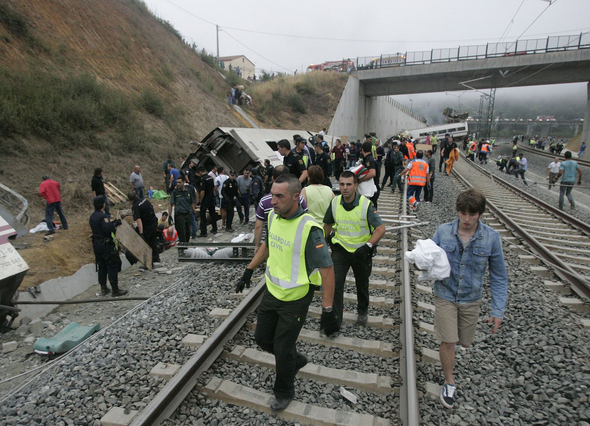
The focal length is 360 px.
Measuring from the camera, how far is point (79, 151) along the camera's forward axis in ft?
47.8

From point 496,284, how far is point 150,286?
676cm

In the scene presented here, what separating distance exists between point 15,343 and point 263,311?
4581 millimetres

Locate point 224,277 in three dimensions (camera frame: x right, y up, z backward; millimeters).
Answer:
(-1108, -1024, -5633)

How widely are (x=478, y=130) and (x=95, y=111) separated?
124 feet

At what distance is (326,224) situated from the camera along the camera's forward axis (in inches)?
169

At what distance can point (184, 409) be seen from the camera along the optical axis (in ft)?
10.2

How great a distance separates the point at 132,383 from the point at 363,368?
7.34 ft

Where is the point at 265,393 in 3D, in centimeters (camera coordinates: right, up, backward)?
(-27, -165, -327)

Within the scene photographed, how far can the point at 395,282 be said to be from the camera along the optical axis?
5328 millimetres

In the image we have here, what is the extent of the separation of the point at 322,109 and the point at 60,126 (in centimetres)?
2901

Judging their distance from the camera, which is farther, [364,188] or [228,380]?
[364,188]

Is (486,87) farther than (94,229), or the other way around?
(486,87)

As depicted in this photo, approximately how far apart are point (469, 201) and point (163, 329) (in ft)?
11.7

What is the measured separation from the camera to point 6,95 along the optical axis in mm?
13031

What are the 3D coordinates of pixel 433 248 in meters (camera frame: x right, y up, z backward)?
(1.16, -0.30, -2.98)

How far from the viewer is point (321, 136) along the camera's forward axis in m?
9.59

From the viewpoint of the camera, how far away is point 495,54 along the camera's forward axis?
32.8 metres

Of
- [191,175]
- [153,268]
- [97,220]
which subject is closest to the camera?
[97,220]

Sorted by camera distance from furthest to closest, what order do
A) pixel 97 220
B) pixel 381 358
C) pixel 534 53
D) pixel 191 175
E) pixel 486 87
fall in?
pixel 486 87 > pixel 534 53 > pixel 191 175 > pixel 97 220 > pixel 381 358

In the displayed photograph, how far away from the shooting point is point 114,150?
628 inches

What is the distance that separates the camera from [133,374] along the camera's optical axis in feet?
11.5

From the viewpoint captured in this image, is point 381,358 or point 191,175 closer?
point 381,358
